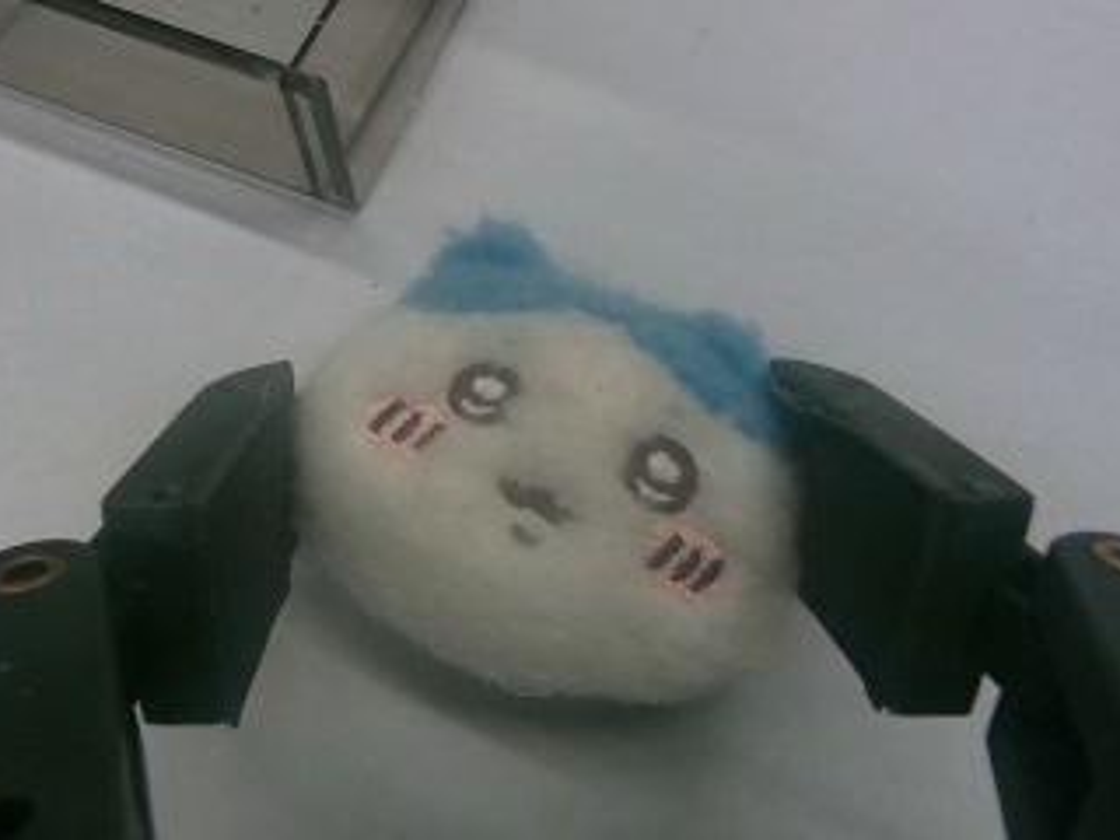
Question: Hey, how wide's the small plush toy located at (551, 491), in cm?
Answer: 5.6 cm.

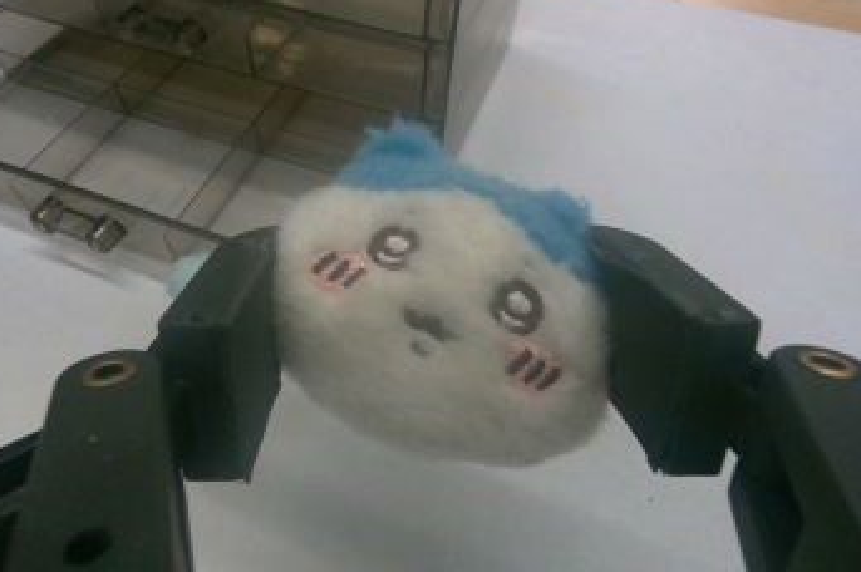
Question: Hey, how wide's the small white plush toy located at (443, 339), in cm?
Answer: 5.2 cm.

